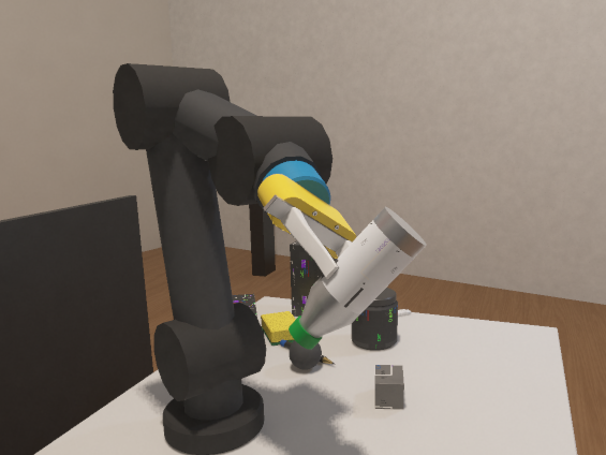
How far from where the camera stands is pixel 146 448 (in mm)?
709

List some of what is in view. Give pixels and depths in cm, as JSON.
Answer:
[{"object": "box", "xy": [388, 386], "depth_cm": 76.3}, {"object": "sponge", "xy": [277, 326], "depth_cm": 102.4}, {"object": "bottle", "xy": [357, 277], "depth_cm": 44.6}, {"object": "ball", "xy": [305, 355], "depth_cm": 88.1}]

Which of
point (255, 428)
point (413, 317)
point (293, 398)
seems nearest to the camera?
point (255, 428)

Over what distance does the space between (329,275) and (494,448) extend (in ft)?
1.30

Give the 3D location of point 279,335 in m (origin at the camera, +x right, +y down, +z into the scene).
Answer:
(-0.044, 0.207, 1.008)

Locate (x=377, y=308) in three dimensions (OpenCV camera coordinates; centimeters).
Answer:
(13.6, 14.9, 95.2)

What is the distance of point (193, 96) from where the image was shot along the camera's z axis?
0.66 metres

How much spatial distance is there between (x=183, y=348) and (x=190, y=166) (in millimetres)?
225

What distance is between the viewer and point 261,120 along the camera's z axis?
615mm

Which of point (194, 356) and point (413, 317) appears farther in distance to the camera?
point (413, 317)

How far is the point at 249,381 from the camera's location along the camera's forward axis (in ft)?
2.87

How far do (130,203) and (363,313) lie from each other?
725 mm

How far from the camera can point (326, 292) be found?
0.46m

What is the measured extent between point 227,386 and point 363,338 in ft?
1.11

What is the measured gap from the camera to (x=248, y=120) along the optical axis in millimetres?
605

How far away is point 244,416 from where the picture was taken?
2.319 feet

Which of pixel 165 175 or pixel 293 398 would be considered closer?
pixel 165 175

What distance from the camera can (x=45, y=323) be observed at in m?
1.17
